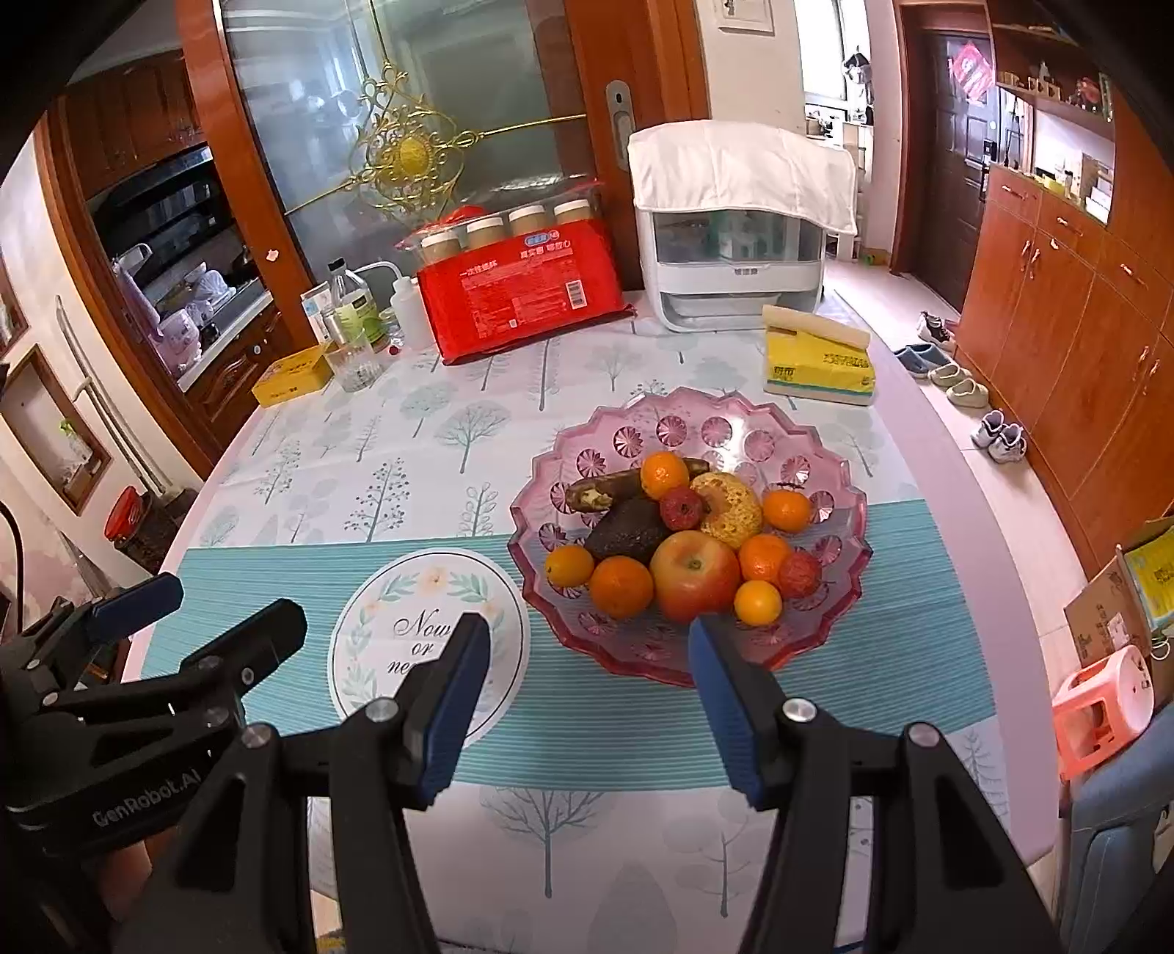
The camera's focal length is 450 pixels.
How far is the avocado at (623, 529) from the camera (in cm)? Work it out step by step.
True size ≈ 4.8 cm
Endpoints: (604, 514), (652, 553)
Size in the image = √((652 − 604)² + (553 − 514)²) = 62 px
Depth = focal length × true size ÷ size in the image = 450 × 4.8 ÷ 62 = 34.8 cm
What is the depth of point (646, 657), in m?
0.271
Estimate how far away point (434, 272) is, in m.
0.545
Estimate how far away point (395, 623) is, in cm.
37.6
